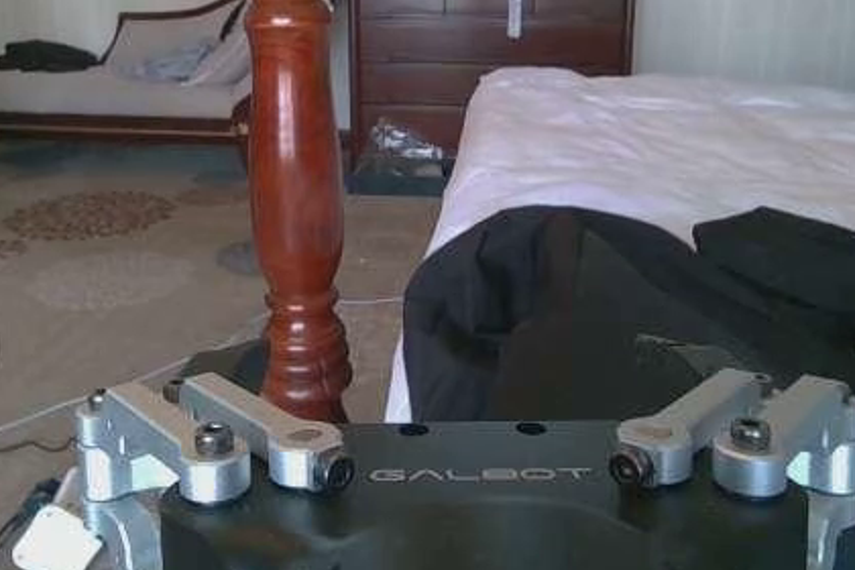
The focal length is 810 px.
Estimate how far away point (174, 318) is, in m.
2.068
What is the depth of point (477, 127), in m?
1.339
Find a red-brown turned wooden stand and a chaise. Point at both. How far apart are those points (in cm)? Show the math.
Red-brown turned wooden stand: at (283, 60), depth ≈ 77.8 cm
Chaise: at (66, 88), depth ≈ 333.1 cm
Difference across the image ≈ 134.0 cm
Depth difference = 333.1 − 77.8 = 255.3 cm
Total distance = √(difference across the image² + depth difference²) = √(134.0² + 255.3²) = 288.3 cm
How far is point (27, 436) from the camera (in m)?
1.537
